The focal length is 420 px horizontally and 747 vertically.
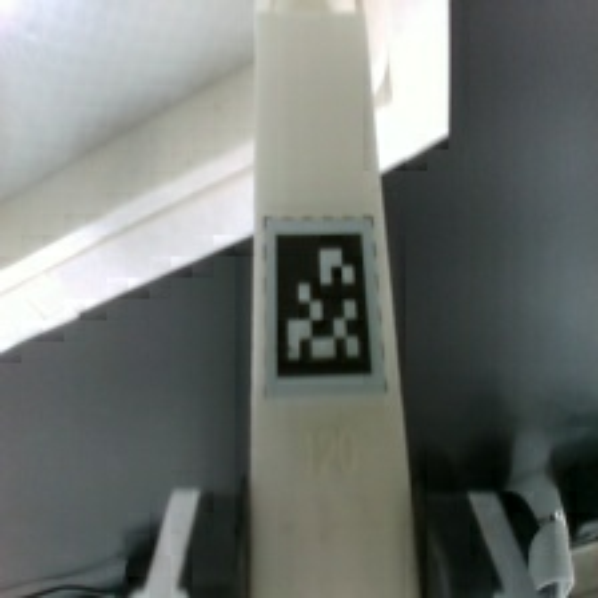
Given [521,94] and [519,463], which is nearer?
[521,94]

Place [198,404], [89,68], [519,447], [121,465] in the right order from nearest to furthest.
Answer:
[89,68] < [198,404] < [121,465] < [519,447]

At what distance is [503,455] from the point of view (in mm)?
425

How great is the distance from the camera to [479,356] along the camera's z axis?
322mm

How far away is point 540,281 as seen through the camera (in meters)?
0.28

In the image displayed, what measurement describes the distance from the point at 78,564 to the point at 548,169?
49.0 cm

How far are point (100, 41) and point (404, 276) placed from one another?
181 mm

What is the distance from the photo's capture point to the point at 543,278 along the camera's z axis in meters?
0.28

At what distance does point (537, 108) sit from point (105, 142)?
20.3 centimetres

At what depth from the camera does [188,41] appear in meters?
0.17

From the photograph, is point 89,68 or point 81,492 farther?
point 81,492

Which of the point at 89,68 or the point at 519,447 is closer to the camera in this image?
the point at 89,68

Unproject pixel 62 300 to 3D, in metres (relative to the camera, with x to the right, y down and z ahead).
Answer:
(-0.109, 0.002, 0.192)

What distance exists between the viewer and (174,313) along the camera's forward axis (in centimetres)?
26.1

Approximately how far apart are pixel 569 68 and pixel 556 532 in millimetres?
303

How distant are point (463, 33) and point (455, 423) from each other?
24.3 cm

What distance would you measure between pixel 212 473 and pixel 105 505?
0.10 m

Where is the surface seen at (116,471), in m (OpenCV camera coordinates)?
(-0.159, 0.084, 0.359)

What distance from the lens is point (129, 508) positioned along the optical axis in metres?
0.40

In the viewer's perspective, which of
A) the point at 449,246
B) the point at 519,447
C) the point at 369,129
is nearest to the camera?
the point at 369,129

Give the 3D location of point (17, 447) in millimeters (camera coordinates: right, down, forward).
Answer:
(-219, 66, 323)

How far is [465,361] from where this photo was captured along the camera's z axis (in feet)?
1.07

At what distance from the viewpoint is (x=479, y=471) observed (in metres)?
0.44
